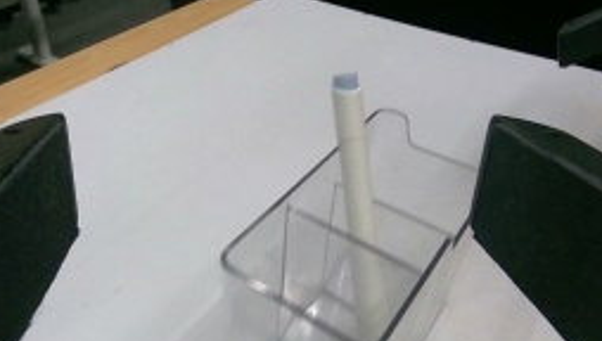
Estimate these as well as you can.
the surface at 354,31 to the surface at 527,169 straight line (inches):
19.8
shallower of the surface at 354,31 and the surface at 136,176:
surface at 136,176
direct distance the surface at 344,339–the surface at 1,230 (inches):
4.3
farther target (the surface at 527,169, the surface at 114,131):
surface at 114,131
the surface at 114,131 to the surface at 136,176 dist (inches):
2.5
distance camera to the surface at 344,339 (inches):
6.2
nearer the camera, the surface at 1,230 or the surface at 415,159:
surface at 1,230
